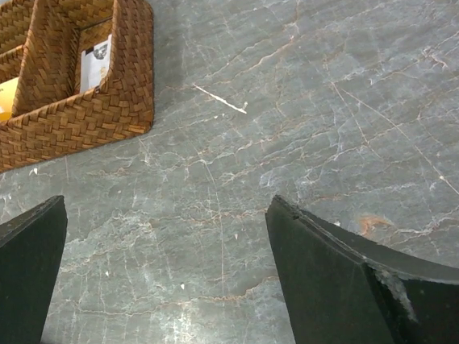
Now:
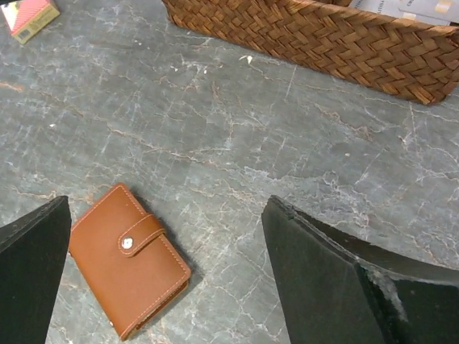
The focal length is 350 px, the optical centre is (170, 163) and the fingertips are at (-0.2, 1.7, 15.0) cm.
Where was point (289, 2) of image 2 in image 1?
[12, 123]
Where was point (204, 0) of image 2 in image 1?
out of view
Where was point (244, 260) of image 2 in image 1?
[90, 315]
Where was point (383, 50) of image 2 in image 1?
[85, 117]
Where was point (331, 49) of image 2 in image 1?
[65, 134]
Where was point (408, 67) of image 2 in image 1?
[107, 118]
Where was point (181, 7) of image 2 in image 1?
out of view
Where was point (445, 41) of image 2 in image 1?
[100, 96]
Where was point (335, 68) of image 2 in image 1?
[82, 143]
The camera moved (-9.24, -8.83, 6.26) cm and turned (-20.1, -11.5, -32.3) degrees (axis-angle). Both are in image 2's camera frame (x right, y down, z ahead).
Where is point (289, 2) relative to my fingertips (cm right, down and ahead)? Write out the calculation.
Match in image 1: (12, 123)
Lens distortion: small
Corrected for the turn = (12, 123) rotated by (20.1, 11.5, 32.3) degrees = (155, -69)
Parallax in x = 155 − 289 = -134 px
Pixels from centre = 155 − 170 = -15 px
Depth = (focal length × move right − pixels from centre × move ahead) ÷ parallax = (350 × (-9.24) − (-15) × 6.26) ÷ (-134) = (-3234 − (-93.9)) ÷ (-134) = -3140.1 ÷ (-134) = 23.4 cm
Right of the camera = (x − centre x) × depth ÷ focal length = (289 − 170) × 23.4 ÷ 350 = 8.0 cm
Down from the camera = (y − centre y) × depth ÷ focal length = (2 − 163) × 23.4 ÷ 350 = -10.8 cm
Offset = (right, down, depth) − fingertips = (8.0, -10.8, 23.4) − (-0.2, 1.7, 15.0) = (8.2, -12.5, 8.4) cm
Between the fingers? no
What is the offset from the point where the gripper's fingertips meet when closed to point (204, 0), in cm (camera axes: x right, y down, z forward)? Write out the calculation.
Match in image 1: out of view, so can't triangulate
Estimated depth ≈ 29.2 cm
Right of the camera = (x − centre x) × depth ÷ focal length = (204 − 170) × 29.2 ÷ 350 = 2.8 cm
Down from the camera = (y − centre y) × depth ÷ focal length = (0 − 163) × 29.2 ÷ 350 = -13.6 cm
Offset = (right, down, depth) − fingertips = (2.8, -13.6, 29.2) − (-0.2, 1.7, 15.0) = (3.0, -15.3, 14.2) cm
Between the fingers? no
